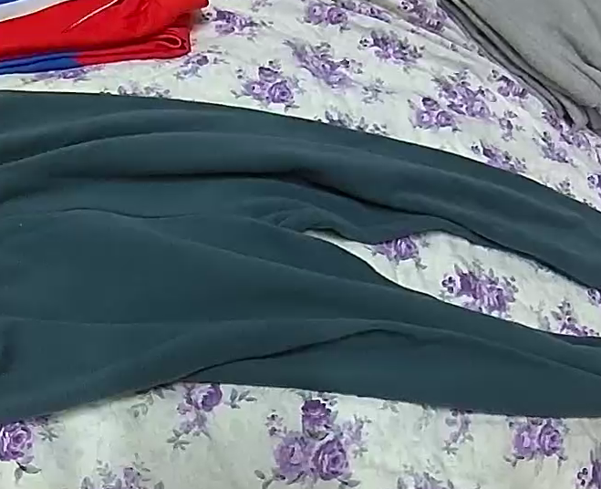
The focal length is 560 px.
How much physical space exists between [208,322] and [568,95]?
54.4cm

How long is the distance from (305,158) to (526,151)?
0.925 feet

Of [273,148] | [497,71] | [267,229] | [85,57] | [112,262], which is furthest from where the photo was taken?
[497,71]

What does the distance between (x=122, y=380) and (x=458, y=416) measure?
0.196 meters

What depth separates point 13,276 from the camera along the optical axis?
27.0 centimetres

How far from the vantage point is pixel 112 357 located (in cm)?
25.5

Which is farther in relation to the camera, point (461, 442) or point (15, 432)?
point (461, 442)

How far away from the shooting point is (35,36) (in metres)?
0.401

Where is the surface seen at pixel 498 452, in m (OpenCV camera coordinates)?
(0.126, 0.117, 0.312)

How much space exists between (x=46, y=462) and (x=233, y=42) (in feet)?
1.247

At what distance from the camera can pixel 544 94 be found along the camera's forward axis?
62.2 cm

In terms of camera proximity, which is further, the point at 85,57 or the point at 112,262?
the point at 85,57

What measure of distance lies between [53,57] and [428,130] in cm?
31.5

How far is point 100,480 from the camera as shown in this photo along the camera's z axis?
8.91 inches

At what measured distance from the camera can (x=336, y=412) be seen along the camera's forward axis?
284 mm

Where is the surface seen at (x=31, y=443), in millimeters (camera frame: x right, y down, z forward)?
(-121, 90, 224)

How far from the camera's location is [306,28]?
523 mm

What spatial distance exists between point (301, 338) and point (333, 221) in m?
0.096

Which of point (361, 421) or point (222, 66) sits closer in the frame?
point (361, 421)

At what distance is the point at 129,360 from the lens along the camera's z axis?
254 millimetres

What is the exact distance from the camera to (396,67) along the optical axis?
0.534m

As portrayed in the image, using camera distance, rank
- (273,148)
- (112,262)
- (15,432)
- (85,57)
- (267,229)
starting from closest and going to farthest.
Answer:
(15,432)
(112,262)
(267,229)
(273,148)
(85,57)

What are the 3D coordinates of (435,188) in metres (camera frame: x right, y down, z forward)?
(0.100, -0.043, 0.404)
